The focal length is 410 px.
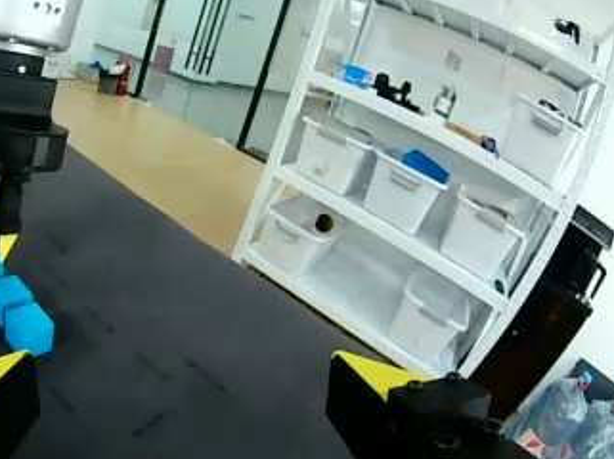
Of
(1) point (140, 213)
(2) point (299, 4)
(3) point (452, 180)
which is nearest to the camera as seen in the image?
(1) point (140, 213)

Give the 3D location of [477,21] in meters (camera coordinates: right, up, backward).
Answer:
(0.712, 0.766, -1.327)

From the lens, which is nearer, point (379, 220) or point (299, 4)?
point (379, 220)

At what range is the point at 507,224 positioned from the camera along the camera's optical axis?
132.8 centimetres

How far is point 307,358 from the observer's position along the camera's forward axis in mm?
404

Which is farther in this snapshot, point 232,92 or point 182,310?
point 232,92

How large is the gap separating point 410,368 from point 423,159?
2.758 feet

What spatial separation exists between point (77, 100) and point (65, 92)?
23.0cm

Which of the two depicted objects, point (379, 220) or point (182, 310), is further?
point (379, 220)

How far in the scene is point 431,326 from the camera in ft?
5.010

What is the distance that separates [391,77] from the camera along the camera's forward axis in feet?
5.997

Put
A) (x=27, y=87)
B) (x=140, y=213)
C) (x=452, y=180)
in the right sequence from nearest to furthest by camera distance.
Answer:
1. (x=27, y=87)
2. (x=140, y=213)
3. (x=452, y=180)

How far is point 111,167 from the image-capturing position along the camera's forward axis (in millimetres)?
2302

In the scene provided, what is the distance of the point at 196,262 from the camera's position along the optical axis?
469mm

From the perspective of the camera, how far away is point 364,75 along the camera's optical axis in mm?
1508

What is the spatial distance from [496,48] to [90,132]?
2740mm

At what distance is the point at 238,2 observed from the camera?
10.876 feet

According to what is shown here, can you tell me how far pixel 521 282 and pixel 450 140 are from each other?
565 millimetres

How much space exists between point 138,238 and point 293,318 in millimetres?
211

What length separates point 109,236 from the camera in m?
0.439

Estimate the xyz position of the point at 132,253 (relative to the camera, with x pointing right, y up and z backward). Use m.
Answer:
(-0.197, -0.029, -0.431)

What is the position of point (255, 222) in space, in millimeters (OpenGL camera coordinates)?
(-226, 29, -1761)

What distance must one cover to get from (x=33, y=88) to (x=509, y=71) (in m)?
1.872
